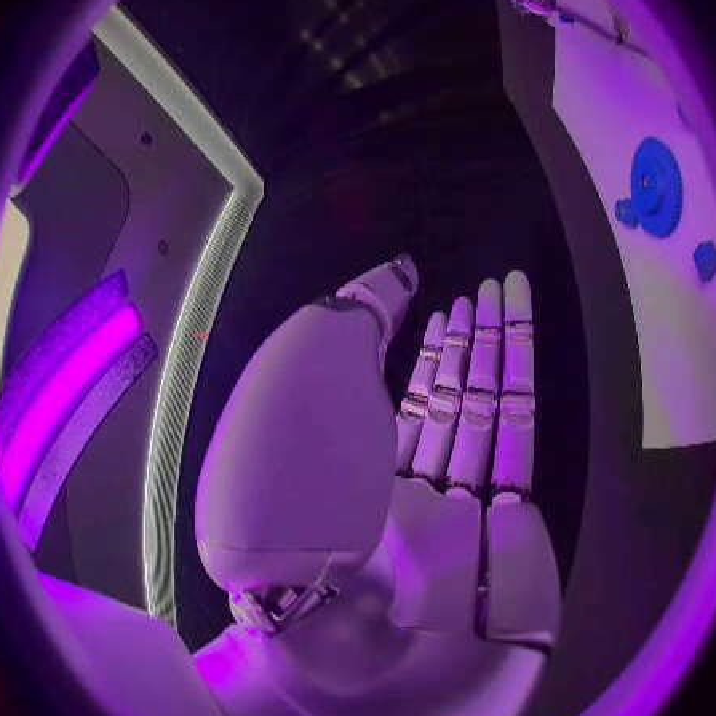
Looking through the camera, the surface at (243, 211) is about 1393 mm away.
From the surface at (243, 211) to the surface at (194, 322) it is 761 mm.
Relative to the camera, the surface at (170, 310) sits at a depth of 1073 mm.
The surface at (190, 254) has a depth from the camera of 1144 mm.
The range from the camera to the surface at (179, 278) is 1103 mm.
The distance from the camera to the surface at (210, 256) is 1244 mm.
